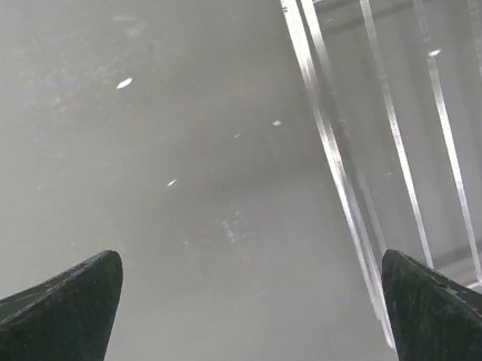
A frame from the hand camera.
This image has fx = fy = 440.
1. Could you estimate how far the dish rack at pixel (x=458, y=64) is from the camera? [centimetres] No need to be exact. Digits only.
27
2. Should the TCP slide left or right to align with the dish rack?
right
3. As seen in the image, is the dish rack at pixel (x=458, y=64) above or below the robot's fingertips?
above
